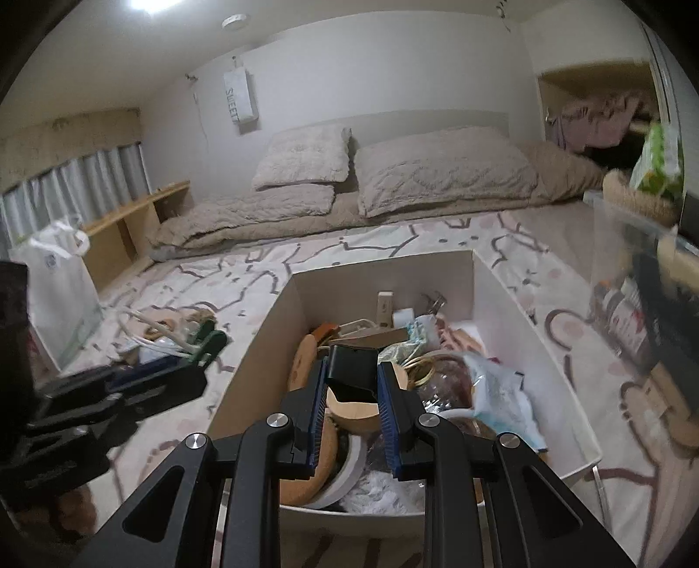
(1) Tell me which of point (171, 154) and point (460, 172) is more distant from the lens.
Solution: point (171, 154)
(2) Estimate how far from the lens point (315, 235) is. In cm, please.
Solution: 87.9
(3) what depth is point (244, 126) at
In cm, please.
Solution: 104.9
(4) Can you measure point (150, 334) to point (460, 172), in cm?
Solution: 102.8
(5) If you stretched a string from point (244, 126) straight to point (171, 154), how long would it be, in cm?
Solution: 49.7
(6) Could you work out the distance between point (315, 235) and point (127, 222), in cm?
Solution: 104.5
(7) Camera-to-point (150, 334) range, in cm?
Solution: 51.3
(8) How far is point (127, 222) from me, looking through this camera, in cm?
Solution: 97.7
